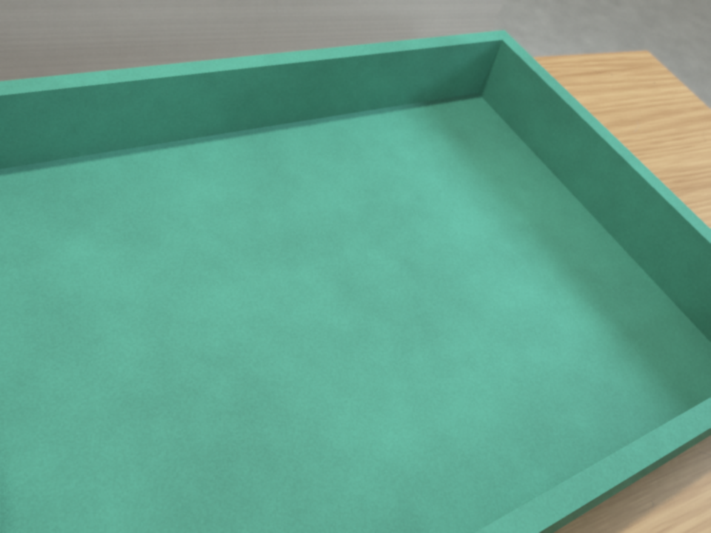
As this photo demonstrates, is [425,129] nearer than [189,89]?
No

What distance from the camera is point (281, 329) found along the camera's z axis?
0.207 m

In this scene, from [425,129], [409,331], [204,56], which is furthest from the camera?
[204,56]

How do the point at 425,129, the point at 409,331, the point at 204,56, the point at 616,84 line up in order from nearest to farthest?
1. the point at 409,331
2. the point at 425,129
3. the point at 616,84
4. the point at 204,56

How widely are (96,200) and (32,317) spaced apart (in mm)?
49

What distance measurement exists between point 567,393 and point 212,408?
112 mm

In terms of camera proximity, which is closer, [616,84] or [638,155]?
[638,155]

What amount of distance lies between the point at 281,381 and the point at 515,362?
7.8 cm

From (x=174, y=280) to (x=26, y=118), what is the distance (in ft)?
0.225

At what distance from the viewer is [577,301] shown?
0.247m

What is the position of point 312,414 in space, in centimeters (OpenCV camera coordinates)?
(-1.2, 4.1, 19.2)

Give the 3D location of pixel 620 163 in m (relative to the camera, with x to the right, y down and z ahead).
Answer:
(0.103, -0.040, 0.264)

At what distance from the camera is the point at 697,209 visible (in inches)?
12.15

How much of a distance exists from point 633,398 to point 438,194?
10.2cm

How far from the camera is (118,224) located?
21.8 centimetres

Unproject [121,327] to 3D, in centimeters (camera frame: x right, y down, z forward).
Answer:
(-6.7, 1.7, 19.4)

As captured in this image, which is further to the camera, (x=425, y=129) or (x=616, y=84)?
(x=616, y=84)

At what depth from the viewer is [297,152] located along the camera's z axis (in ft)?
0.860

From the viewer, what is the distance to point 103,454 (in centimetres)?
17.0

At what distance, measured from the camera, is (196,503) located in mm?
168

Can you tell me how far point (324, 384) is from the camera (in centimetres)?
19.9

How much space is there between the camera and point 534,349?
8.95 inches

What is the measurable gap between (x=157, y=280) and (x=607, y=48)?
216.8 cm
